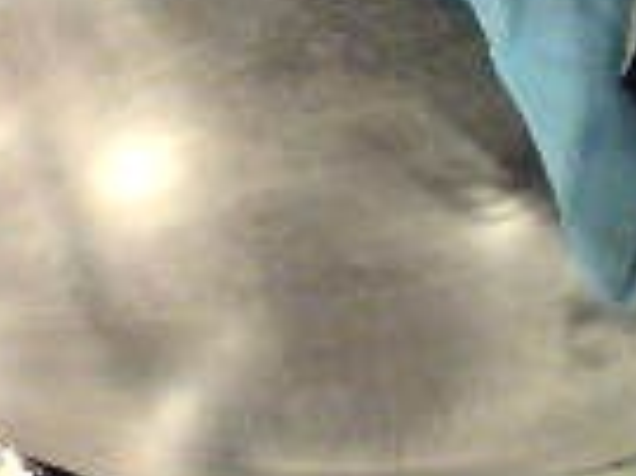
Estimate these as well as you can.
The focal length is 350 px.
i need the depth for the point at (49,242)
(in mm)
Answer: 122 millimeters
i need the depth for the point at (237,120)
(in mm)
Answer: 99 millimeters
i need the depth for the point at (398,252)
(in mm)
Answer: 119 millimeters
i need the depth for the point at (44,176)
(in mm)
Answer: 107 millimeters
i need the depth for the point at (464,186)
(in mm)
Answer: 107 millimeters
